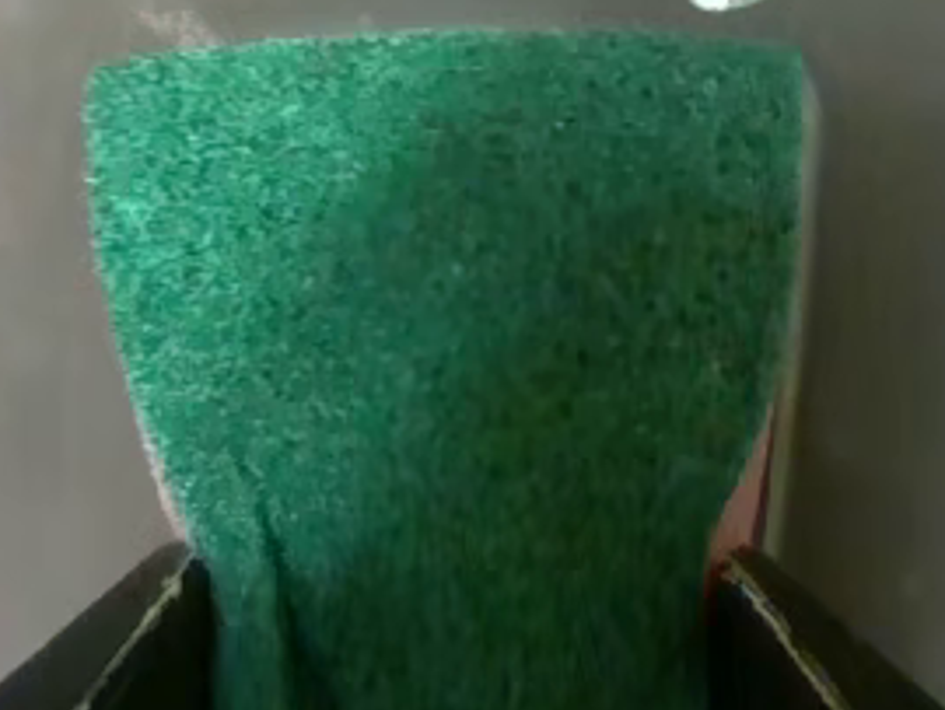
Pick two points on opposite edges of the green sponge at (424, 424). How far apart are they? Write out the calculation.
Real size ≈ 4.7 cm
Opposite edges: (141, 424), (761, 424)
Size in the image = 761 - 141 = 620 px
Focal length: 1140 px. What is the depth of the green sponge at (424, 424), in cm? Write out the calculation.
Depth = focal length * real size / size in the image = 1140 * 4.7 / 620 = 8.6 cm
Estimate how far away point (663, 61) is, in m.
0.084
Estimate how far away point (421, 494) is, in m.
0.084
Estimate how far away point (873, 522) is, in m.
0.105
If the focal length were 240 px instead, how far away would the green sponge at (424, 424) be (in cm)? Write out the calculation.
Depth = focal length * real size / size in the image = 240 * 4.7 / 620 = 1.8 cm
